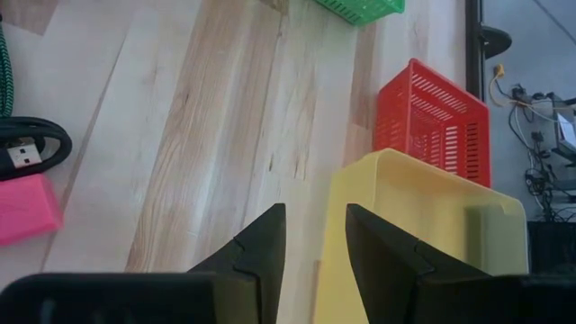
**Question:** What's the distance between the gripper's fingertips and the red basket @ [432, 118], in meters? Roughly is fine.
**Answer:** The red basket @ [432, 118] is 0.34 meters away.

